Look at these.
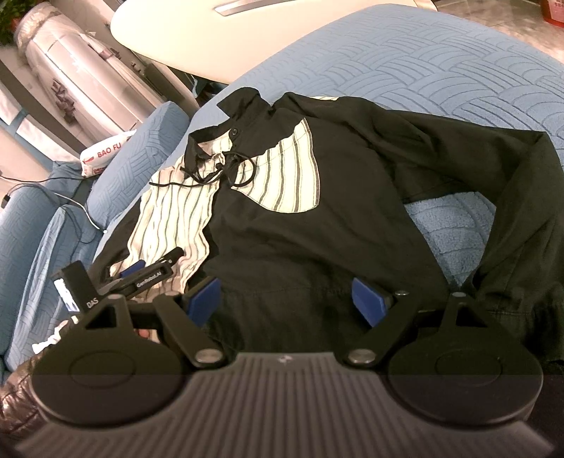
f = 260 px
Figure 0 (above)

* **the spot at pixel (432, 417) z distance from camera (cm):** 4
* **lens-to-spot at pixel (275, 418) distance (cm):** 4
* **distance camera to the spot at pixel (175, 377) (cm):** 5
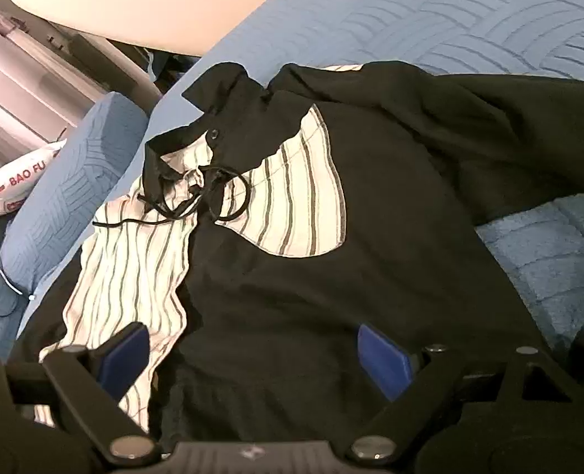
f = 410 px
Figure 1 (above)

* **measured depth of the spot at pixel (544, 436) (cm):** 6
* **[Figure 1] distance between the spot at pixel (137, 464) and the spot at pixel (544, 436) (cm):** 7
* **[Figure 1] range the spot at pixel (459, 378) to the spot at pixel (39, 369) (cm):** 9
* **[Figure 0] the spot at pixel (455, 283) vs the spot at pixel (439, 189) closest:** spot at pixel (455, 283)
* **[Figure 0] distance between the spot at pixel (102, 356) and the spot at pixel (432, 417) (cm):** 8
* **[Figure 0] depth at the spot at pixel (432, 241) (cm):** 19
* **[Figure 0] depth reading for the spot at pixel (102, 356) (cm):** 5
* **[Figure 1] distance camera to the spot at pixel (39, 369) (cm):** 8
